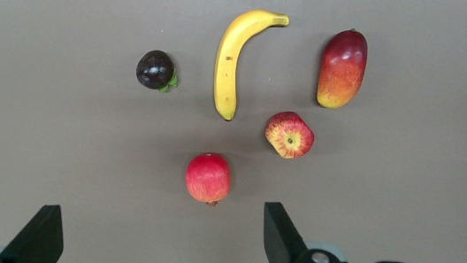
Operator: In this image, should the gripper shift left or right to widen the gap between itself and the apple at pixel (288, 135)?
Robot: left
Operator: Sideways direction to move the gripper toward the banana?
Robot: right
